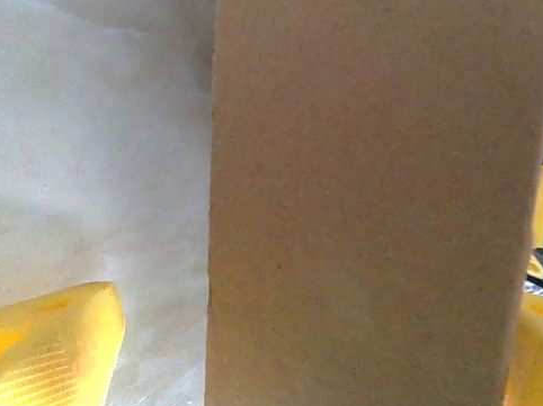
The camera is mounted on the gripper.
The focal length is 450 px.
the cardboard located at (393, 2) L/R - right
